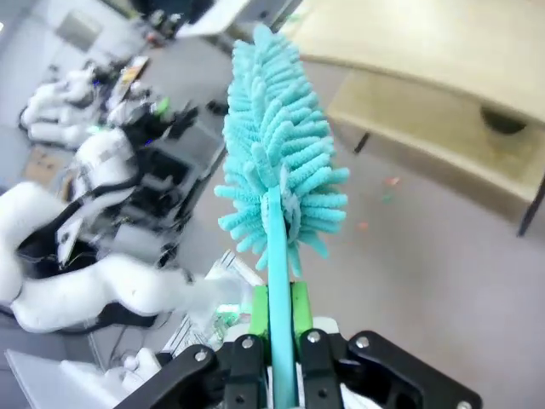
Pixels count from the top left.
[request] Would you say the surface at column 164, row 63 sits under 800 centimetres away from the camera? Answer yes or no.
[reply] yes
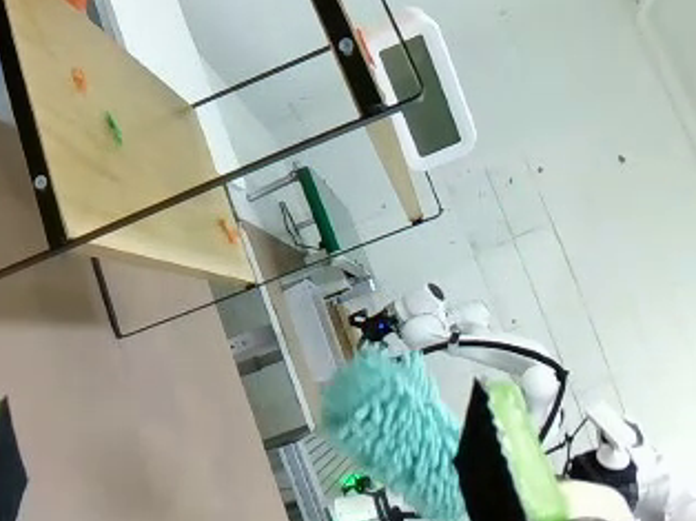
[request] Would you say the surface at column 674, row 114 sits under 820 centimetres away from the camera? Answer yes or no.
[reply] yes
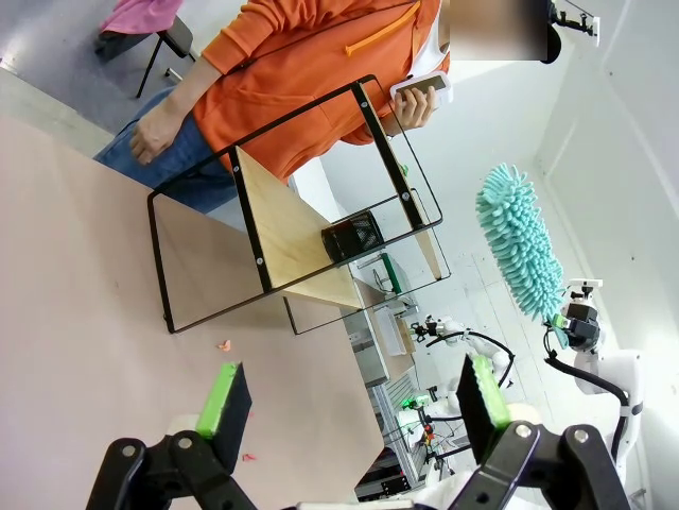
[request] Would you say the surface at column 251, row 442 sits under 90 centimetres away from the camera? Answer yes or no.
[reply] yes
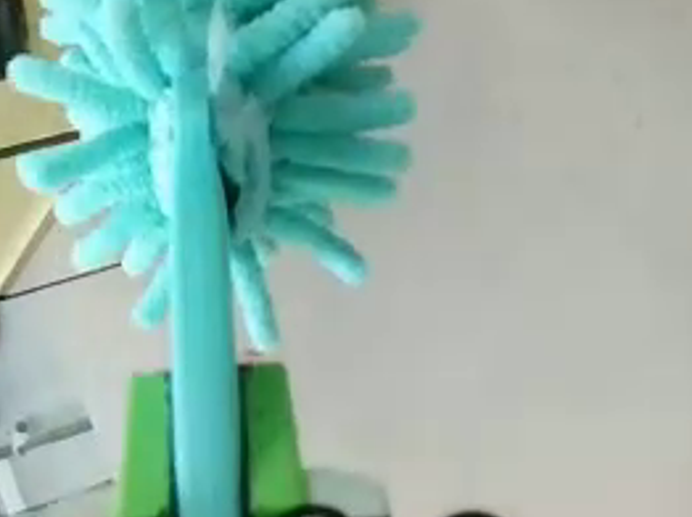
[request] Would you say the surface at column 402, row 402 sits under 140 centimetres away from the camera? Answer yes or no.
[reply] yes
